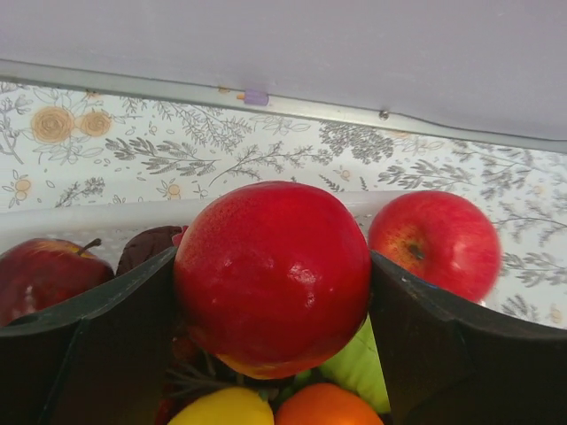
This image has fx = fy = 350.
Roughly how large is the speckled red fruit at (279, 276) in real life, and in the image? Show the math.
Actual size: about 6.9 cm
Endpoints: (184, 308), (367, 247)
Size in the image = sqrt((367 - 184)^2 + (308 - 247)^2) = 193 px
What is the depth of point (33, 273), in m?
0.186
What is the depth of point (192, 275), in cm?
11.7
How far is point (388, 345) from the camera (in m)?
0.115
